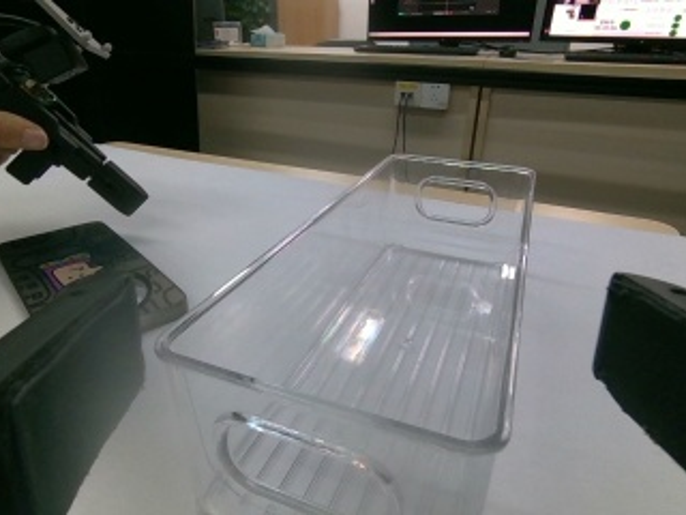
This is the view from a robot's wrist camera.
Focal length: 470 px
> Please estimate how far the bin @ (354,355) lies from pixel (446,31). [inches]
69
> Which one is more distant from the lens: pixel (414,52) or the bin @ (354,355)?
pixel (414,52)
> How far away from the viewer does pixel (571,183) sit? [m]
1.48
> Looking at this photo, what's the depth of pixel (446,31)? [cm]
172
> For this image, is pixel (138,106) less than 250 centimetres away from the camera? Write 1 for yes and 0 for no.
1
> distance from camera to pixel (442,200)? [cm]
37
